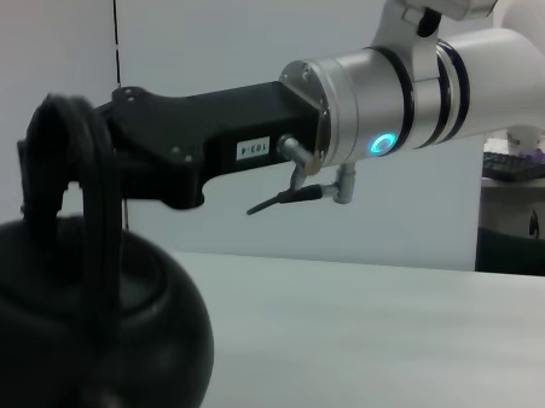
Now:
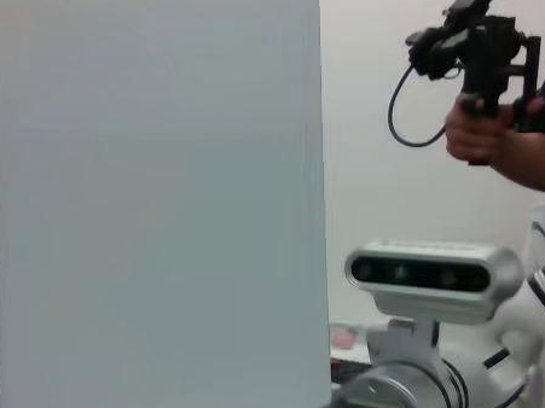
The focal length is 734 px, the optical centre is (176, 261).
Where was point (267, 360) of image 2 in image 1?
hidden
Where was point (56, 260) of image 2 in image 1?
[181, 16]
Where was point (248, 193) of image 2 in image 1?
out of view
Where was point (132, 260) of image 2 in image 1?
[264, 14]
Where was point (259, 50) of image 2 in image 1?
out of view
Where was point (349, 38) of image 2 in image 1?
out of view
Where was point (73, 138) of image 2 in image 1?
out of view
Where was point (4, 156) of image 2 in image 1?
out of view
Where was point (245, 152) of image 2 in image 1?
out of view
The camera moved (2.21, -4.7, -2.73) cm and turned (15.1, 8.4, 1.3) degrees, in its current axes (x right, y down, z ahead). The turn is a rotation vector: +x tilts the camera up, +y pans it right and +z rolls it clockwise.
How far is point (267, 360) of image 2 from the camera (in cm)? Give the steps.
Match in image 1: hidden, so can't triangulate
Estimated depth: about 83.4 cm
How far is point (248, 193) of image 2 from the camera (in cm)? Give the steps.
Match in image 1: out of view, so can't triangulate
Estimated depth: about 83.2 cm
